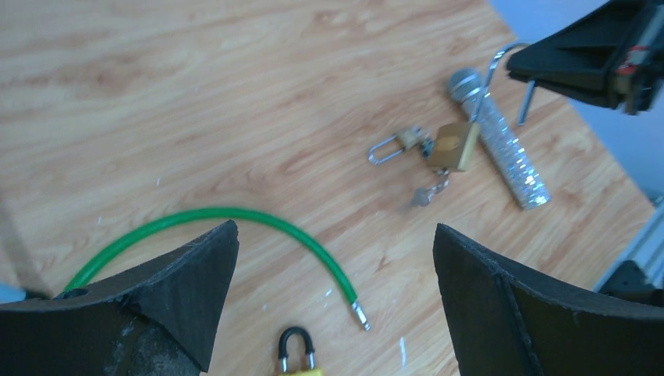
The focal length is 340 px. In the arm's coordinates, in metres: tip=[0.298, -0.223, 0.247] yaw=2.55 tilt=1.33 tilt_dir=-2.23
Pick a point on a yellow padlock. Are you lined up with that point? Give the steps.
Yellow padlock: at (298, 330)
Where the gripper would land if it went straight down: (274, 296)
Error right in the image ≈ 0.025 m
Error up in the image ≈ -0.034 m
Image right, in the arm's axes = (cos(yaw), sin(yaw)) = (cos(2.55), sin(2.55)) = (-0.830, 0.558)
Image up, in the arm's axes = (-sin(yaw), cos(yaw)) = (-0.558, -0.830)
Move = error right × image right + error up × image up = 0.025 × (-0.830, 0.558) + (-0.034) × (-0.558, -0.830) = (-0.002, 0.042) m
Goal = tip + move = (0.298, -0.223) + (-0.002, 0.042) = (0.296, -0.181) m
Length of the move = √((-0.002)² + 0.042²) = 0.042 m
Lined up (within 0.02 m)? 0.042 ≥ 0.02, so no
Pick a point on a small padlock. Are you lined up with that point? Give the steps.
Small padlock: at (455, 142)
Where the gripper would land if it went straight down: (274, 296)
Error right in the image ≈ 0.192 m
Error up in the image ≈ 0.176 m
Image right, in the arm's axes = (cos(yaw), sin(yaw)) = (cos(2.55), sin(2.55)) = (-0.830, 0.558)
Image up, in the arm's axes = (-sin(yaw), cos(yaw)) = (-0.558, -0.830)
Move = error right × image right + error up × image up = 0.192 × (-0.830, 0.558) + 0.176 × (-0.558, -0.830) = (-0.258, -0.039) m
Goal = tip + move = (0.298, -0.223) + (-0.258, -0.039) = (0.040, -0.262) m
Length of the move = √((-0.258)² + (-0.039)²) = 0.261 m
Lined up (within 0.02 m)? 0.261 ≥ 0.02, so no
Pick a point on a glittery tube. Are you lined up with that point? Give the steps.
Glittery tube: at (521, 178)
Where the gripper would land if it went straight down: (274, 296)
Error right in the image ≈ 0.330 m
Error up in the image ≈ 0.170 m
Image right, in the arm's axes = (cos(yaw), sin(yaw)) = (cos(2.55), sin(2.55)) = (-0.830, 0.558)
Image up, in the arm's axes = (-sin(yaw), cos(yaw)) = (-0.558, -0.830)
Move = error right × image right + error up × image up = 0.330 × (-0.830, 0.558) + 0.170 × (-0.558, -0.830) = (-0.369, 0.043) m
Goal = tip + move = (0.298, -0.223) + (-0.369, 0.043) = (-0.071, -0.180) m
Length of the move = √((-0.369)² + 0.043²) = 0.371 m
Lined up (within 0.02 m)? 0.371 ≥ 0.02, so no
